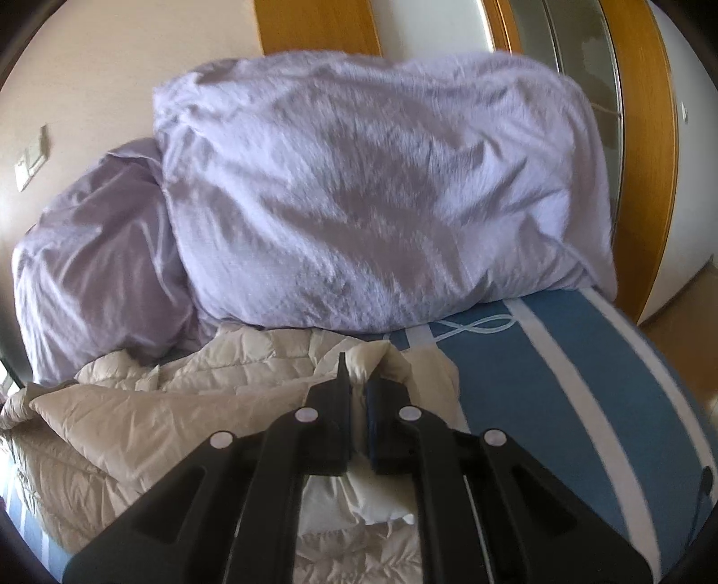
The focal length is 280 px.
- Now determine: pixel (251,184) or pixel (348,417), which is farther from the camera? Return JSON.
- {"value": "pixel (251,184)"}
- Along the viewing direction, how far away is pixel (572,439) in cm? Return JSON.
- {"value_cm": 15.4}
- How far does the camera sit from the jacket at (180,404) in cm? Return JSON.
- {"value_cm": 15.0}
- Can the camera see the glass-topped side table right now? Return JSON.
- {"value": false}
